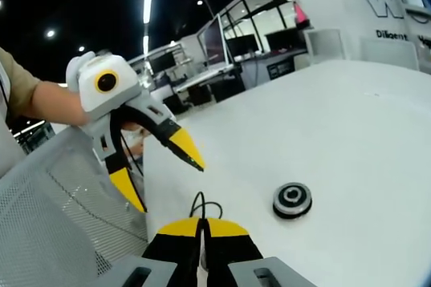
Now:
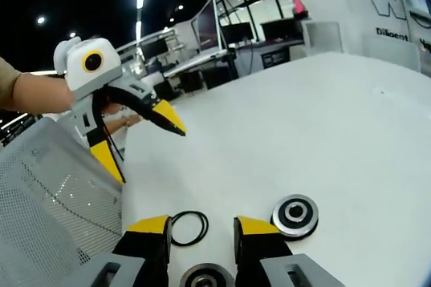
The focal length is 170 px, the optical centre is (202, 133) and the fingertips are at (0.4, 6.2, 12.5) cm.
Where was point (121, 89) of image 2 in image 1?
[139, 111]
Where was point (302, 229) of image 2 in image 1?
[298, 207]
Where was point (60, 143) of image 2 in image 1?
[81, 153]
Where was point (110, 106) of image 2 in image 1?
[129, 124]
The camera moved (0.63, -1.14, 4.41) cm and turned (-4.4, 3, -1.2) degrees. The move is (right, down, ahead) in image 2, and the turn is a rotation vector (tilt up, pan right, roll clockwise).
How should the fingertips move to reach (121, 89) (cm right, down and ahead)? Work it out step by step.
Same point in image 1: (139, 111)
Lens distortion: too large to triangulate
Depth: about 19.3 cm
Right of the camera: about -10.2 cm
Down from the camera: about -5.6 cm
Offset = (right, down, depth) - fingertips = (-10.2, -5.6, 19.3) - (0.4, 6.2, 12.5) = (-10.6, -11.8, 6.8) cm
Would the fingertips close on that exact spot? no
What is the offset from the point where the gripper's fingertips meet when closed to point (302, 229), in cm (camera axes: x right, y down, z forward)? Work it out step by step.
Same point in image 1: (298, 207)
Lens distortion: too large to triangulate
Depth: about 9.9 cm
Right of the camera: about 7.7 cm
Down from the camera: about 7.4 cm
Offset = (right, down, depth) - fingertips = (7.7, 7.4, 9.9) - (0.4, 6.2, 12.5) = (7.3, 1.2, -2.6) cm
Would the fingertips close on that exact spot? no
